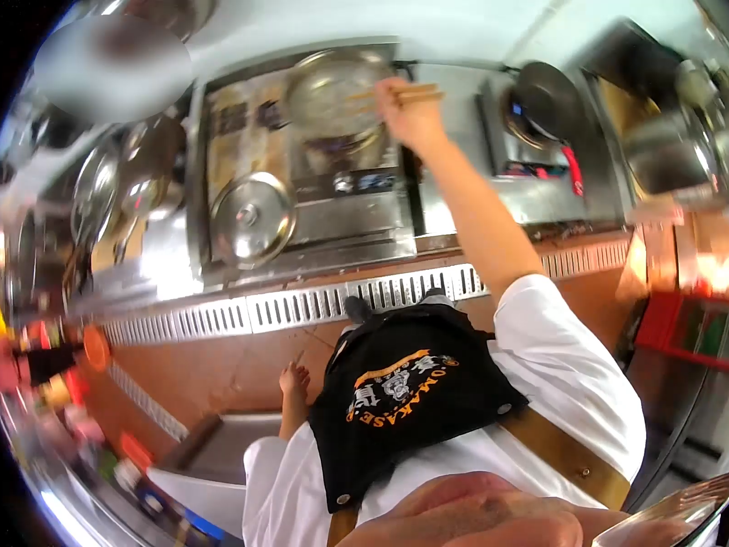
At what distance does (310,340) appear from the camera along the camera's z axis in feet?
4.648

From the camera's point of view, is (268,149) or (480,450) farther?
(268,149)

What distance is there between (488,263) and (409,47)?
103.8cm

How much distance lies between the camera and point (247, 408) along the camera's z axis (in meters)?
1.458

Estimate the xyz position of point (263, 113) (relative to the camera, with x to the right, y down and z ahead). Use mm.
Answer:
(-285, -424, 626)

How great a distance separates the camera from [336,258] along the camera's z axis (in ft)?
3.214

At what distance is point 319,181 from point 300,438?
714 mm

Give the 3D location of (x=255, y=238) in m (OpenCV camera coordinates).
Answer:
(-0.342, -0.107, 0.822)

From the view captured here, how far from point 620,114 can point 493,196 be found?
3.394 feet

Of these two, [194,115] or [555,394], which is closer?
[555,394]

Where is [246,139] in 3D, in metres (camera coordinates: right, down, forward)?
(-0.425, -0.457, 0.831)

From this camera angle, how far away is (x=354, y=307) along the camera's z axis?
148.0cm

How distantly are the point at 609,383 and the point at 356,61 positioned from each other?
80.3cm

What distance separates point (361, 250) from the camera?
3.192ft

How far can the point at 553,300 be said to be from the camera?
0.275 metres

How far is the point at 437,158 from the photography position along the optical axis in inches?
13.70

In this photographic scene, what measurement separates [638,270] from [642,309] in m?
0.340

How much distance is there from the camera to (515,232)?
34.7cm

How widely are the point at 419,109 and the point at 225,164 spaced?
0.757m

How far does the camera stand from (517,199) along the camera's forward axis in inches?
34.73
